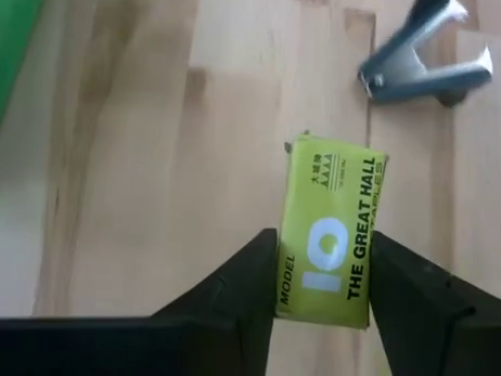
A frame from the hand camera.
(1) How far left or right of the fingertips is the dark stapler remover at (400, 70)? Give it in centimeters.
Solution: right 4.4
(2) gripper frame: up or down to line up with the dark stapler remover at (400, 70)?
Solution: up
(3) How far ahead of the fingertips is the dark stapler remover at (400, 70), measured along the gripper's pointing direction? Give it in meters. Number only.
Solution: 0.083
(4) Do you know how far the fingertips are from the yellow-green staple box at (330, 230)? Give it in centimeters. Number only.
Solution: 1.7
